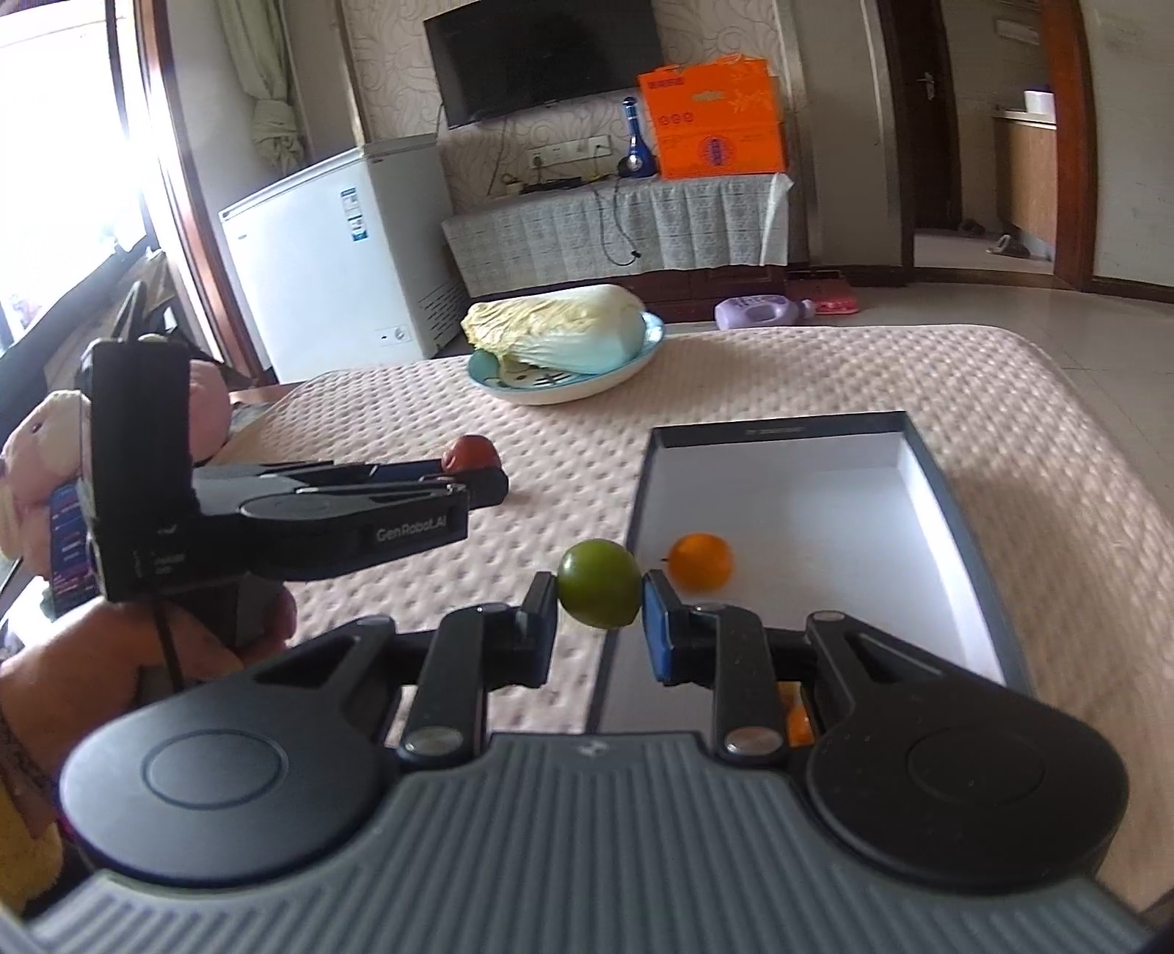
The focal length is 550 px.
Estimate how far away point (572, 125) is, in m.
1.90
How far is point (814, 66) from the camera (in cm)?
151.4
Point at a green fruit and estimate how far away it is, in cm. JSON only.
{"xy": [596, 571], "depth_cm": 13.5}
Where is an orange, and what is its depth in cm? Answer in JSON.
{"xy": [698, 561], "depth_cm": 26.4}
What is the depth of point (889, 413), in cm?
31.2
